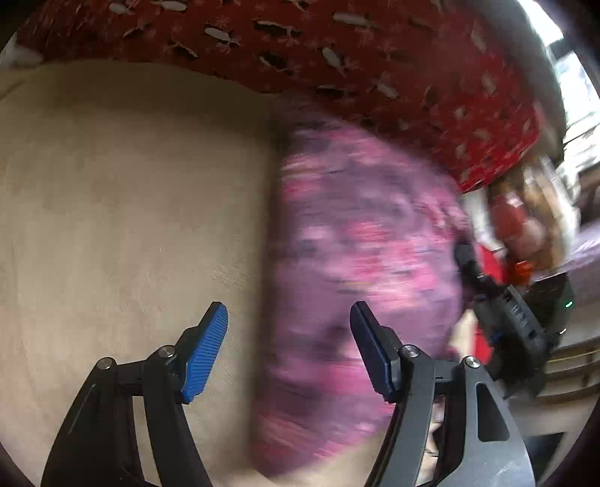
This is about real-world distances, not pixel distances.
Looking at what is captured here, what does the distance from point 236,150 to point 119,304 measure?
0.548 feet

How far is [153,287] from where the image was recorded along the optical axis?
0.14 meters

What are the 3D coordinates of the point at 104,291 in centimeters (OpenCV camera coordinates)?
(-13.4, 3.2, 12.1)

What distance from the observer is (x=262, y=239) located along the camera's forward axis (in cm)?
19.0

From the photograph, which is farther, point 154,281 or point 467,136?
point 467,136

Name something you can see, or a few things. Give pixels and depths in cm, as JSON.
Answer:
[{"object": "beige blanket", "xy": [124, 195], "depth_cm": 14.0}, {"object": "red patterned cushion", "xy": [337, 56], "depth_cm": 19.9}]

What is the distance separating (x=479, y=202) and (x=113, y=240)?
0.84 m

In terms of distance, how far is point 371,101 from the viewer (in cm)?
25.8

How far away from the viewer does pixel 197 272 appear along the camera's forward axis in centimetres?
15.9

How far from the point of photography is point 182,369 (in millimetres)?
64

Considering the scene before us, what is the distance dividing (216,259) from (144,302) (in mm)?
65

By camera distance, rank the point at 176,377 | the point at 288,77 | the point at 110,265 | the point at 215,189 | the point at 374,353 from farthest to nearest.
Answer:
the point at 288,77 > the point at 215,189 > the point at 110,265 > the point at 374,353 > the point at 176,377

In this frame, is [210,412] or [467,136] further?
[467,136]

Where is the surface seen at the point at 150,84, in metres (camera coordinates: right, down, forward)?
(-0.160, -0.183, 0.174)

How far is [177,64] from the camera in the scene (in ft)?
0.65

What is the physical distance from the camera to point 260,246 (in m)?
0.19

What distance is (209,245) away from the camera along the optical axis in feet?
0.55

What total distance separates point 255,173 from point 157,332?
15.8 cm
